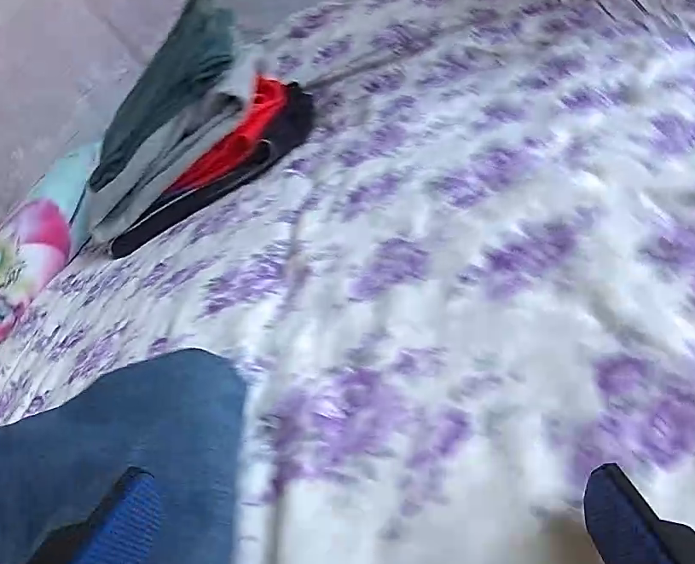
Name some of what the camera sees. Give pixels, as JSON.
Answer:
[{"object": "floral bed", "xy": [585, 253]}, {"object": "jeans", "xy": [191, 481]}]

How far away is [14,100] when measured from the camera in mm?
756

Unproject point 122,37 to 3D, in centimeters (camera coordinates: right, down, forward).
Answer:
(-36.5, -39.9, 72.9)

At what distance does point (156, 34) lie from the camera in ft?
2.403

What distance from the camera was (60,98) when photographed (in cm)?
77.2

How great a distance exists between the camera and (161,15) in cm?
71.5

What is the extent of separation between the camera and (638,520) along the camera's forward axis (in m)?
0.078

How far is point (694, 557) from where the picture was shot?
0.063 m

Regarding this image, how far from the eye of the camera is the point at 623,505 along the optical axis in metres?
0.083

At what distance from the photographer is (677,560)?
6.4 centimetres
